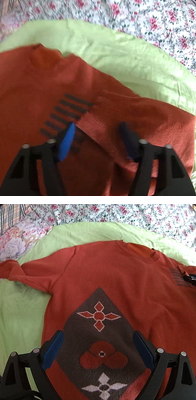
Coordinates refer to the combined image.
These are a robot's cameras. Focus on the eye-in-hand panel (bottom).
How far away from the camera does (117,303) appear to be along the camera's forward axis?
18.2cm

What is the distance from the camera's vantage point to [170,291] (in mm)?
204

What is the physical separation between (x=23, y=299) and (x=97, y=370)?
24.5cm

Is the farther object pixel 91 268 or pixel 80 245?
pixel 80 245

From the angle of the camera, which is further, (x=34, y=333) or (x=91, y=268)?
(x=91, y=268)

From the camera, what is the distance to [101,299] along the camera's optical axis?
0.185 meters

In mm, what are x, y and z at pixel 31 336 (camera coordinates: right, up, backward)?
(-140, -70, -149)

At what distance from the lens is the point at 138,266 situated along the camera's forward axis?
23.7cm

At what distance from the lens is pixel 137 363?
0.387 feet

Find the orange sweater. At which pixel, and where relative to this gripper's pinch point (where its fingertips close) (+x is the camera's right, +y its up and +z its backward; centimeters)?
[115, 282], offset (3.9, 8.4, -7.8)

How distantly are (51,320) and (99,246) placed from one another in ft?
0.897

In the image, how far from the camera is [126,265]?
0.237 m

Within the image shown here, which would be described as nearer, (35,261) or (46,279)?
(46,279)

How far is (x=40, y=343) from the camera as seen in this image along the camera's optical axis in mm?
144

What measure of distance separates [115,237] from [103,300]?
1.013 ft

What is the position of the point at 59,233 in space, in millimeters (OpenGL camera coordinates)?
(-198, 357, -353)

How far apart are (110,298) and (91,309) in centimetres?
4.5

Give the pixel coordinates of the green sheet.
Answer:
(17, 312)

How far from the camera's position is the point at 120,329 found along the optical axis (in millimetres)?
154
